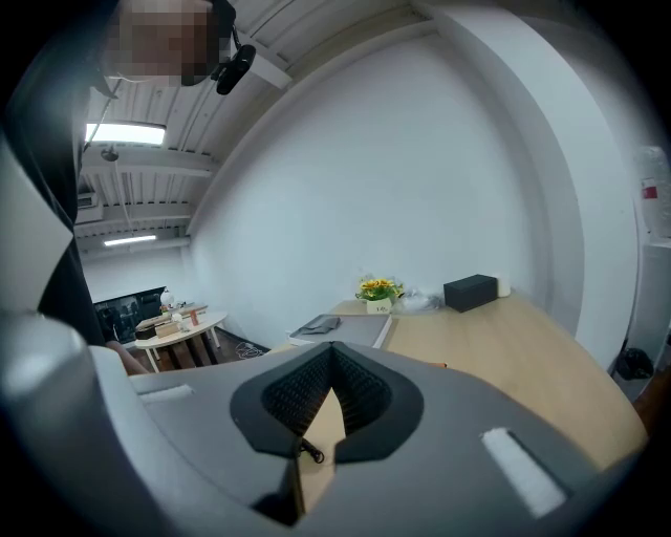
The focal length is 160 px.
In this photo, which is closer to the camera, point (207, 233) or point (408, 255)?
point (408, 255)

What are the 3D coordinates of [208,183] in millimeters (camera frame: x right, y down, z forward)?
(-1929, -1249, 1827)

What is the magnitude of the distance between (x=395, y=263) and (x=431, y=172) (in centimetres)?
52.5

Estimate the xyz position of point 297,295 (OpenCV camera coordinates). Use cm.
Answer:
(-33.9, 25.0, 132.7)

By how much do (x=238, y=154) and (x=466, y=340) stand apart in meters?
2.396

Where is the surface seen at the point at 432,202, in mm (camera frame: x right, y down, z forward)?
(485, -321, 701)

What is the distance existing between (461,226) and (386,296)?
0.514 metres

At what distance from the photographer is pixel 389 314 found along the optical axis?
701 mm

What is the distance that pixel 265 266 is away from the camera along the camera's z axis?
4.852ft

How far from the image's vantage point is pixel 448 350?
1.176ft

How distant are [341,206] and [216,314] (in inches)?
67.75

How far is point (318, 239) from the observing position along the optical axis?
1.104 meters

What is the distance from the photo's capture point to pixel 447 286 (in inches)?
23.49

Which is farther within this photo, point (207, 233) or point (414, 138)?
point (207, 233)

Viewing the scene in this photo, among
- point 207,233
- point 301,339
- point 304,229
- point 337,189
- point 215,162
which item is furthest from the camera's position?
point 207,233

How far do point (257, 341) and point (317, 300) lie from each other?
1416 millimetres

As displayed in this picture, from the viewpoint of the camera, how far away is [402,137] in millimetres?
695

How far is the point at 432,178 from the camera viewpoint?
2.210ft

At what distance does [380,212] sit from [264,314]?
1584 millimetres

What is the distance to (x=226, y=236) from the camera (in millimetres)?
1802

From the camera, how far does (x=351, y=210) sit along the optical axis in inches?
36.87

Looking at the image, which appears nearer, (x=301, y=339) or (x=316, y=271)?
(x=301, y=339)

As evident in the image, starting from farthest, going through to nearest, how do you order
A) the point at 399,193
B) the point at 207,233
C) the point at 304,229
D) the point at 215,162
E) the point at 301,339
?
the point at 207,233 → the point at 215,162 → the point at 304,229 → the point at 399,193 → the point at 301,339
